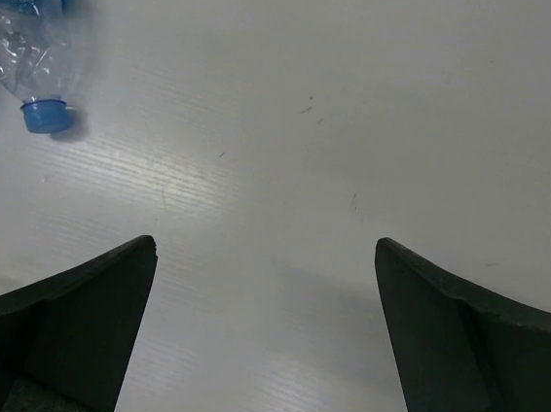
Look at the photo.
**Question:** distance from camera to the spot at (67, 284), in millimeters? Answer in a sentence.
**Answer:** Along the camera's viewing axis, the spot at (67, 284) is 95 mm out.

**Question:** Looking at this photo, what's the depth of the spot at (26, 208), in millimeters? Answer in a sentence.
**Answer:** The estimated depth of the spot at (26, 208) from the camera is 325 mm.

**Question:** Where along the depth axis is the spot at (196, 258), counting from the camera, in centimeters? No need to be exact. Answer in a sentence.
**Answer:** The spot at (196, 258) appears at a camera distance of 32 cm.

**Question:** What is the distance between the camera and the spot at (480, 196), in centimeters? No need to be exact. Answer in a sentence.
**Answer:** The estimated depth of the spot at (480, 196) from the camera is 31 cm.

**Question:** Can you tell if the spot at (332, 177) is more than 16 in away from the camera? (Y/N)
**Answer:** N.

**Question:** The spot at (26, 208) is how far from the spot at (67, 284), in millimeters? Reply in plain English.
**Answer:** Straight-line distance, the spot at (67, 284) to the spot at (26, 208): 281 mm.

